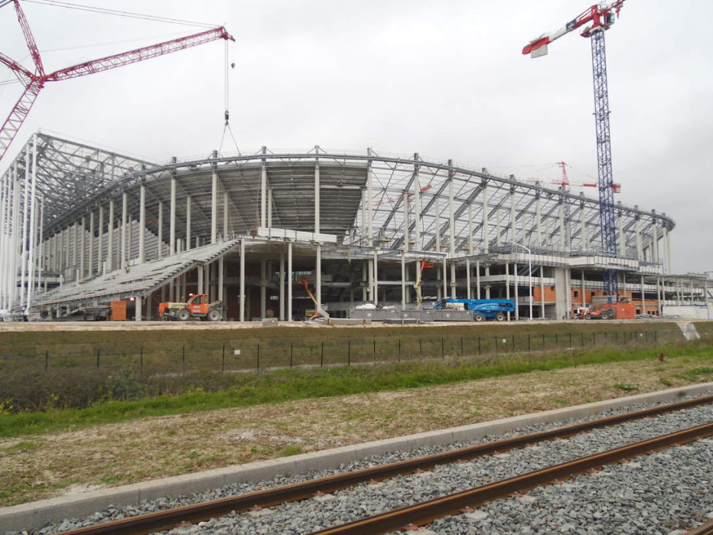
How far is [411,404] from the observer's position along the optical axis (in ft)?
45.2

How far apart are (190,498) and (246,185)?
63.9 metres

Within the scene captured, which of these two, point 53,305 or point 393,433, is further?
point 53,305

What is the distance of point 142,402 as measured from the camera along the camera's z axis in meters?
14.4

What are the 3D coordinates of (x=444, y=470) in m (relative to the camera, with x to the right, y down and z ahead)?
(1.41, 3.27, 8.11)

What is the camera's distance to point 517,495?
6.84 metres

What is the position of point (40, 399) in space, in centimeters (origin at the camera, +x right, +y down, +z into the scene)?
(-872, 366, 1403)

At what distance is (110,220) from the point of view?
78.9 meters

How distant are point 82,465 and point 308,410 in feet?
19.4

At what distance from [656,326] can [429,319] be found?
1988cm

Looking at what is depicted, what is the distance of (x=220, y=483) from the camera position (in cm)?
756

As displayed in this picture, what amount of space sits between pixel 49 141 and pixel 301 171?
36720 mm

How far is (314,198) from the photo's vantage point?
71.1 m

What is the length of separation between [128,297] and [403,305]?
33.1 meters

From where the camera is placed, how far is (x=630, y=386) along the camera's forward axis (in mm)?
16192

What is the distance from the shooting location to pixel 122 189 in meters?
74.9

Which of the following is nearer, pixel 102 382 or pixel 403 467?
pixel 403 467

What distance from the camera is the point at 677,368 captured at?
69.3ft

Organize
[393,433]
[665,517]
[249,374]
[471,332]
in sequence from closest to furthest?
[665,517] < [393,433] < [249,374] < [471,332]

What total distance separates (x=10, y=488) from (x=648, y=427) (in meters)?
12.1

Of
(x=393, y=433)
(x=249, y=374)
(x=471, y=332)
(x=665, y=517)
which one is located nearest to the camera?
(x=665, y=517)

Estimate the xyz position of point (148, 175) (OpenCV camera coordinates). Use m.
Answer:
(-28.06, -12.39, 69.07)
